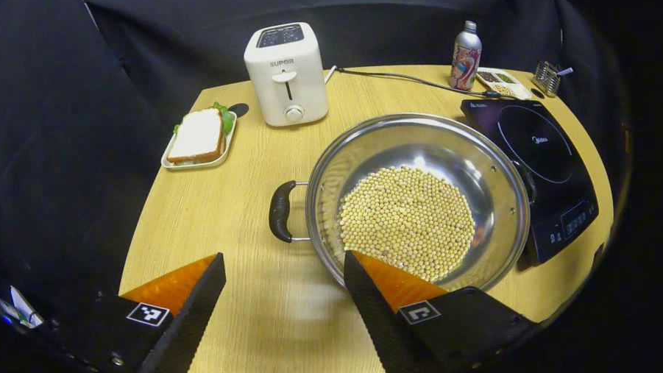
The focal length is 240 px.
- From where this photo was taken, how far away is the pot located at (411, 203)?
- I'd say 30.1 centimeters.
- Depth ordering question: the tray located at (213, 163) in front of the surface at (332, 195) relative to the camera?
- No.
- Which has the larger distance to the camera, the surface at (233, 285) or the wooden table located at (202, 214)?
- It's the wooden table located at (202, 214).
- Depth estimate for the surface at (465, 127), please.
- Maybe 26.9 centimeters.
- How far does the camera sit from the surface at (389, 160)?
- Its depth is about 32.7 centimeters.
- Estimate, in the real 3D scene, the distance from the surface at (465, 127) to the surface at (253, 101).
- Close to 43.1 centimeters.
